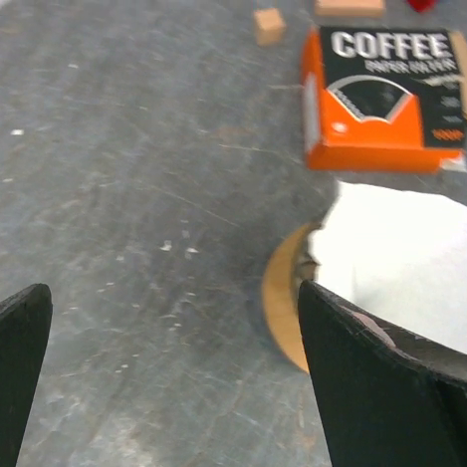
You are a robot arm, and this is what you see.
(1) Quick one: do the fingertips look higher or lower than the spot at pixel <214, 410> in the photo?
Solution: higher
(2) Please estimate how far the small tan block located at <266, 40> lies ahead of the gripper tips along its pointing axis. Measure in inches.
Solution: 15.4 inches
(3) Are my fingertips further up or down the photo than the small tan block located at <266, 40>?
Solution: down
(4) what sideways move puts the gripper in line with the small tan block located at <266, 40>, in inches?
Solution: right 4.0 inches
